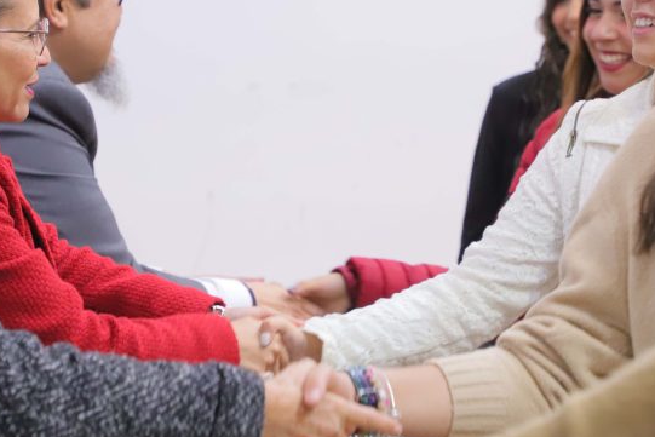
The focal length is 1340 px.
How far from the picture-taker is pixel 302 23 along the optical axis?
14.2 feet

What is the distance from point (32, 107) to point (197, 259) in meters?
1.60

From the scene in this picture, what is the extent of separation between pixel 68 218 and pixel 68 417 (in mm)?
1585

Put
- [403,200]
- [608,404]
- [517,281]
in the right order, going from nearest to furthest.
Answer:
[608,404] < [517,281] < [403,200]

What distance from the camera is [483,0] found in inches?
173

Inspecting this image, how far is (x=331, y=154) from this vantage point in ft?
14.3

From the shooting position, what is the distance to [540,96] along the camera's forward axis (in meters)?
3.70

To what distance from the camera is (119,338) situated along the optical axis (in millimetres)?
2039

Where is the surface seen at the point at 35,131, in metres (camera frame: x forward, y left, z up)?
(2.79, 0.61, 0.18)

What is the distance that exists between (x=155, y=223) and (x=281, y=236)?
16.2 inches

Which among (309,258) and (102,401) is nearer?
(102,401)

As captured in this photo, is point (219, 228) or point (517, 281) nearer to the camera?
point (517, 281)

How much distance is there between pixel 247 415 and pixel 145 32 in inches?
122

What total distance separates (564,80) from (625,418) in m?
2.10

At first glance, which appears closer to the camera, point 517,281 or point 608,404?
point 608,404

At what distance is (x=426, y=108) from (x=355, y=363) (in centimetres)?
231

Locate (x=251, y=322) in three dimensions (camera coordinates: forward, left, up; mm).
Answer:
(2215, 126, -172)

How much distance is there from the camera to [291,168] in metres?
4.35

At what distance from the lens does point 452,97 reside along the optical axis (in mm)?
4397

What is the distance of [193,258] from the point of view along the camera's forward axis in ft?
14.2

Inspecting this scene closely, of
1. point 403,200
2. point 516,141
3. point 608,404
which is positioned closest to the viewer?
point 608,404

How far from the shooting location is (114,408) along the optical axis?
4.12ft

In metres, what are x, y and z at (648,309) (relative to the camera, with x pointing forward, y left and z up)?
(1.56, -0.37, -0.10)
